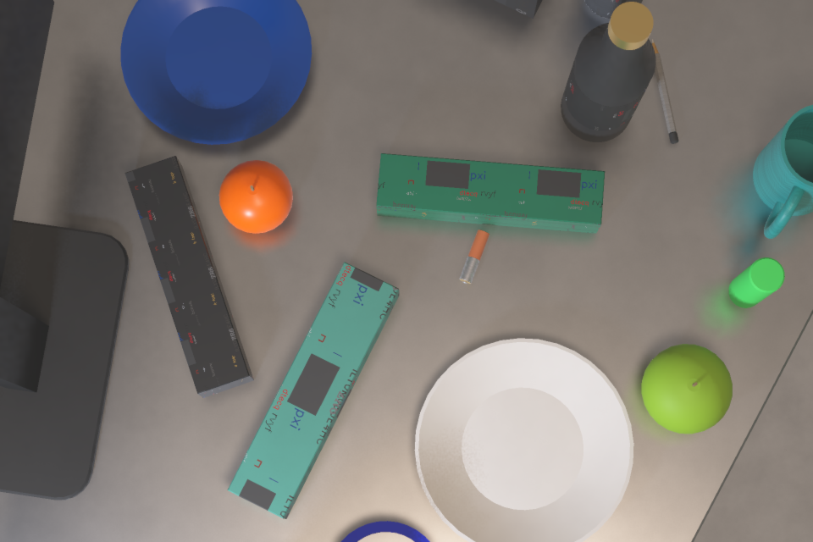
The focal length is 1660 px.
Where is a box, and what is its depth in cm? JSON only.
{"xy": [314, 390], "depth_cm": 131.5}
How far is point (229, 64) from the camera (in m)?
1.39
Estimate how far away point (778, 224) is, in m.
1.29
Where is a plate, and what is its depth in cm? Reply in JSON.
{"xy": [524, 445], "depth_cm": 134.2}
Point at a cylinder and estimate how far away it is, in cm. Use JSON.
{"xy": [756, 282], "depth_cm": 127.8}
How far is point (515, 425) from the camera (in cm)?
134.4
